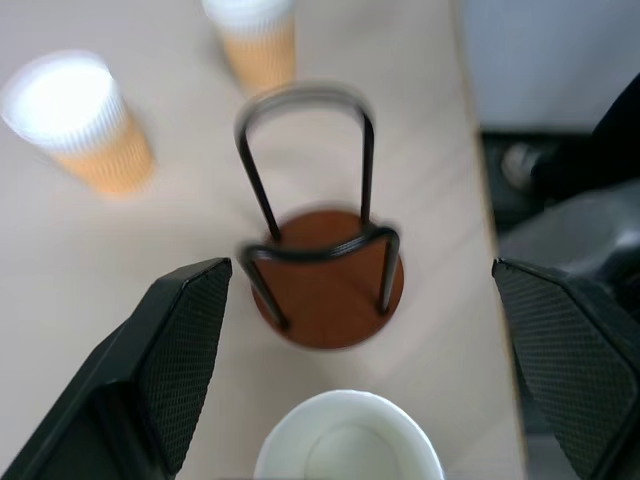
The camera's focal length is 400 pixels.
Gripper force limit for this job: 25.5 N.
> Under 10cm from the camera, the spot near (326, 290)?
no
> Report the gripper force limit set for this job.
25.5 N
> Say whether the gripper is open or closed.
Wide open
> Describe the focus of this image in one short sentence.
The image is soft, with the cups and background noticeably blurred.
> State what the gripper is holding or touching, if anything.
The gripper isn't holding anything.
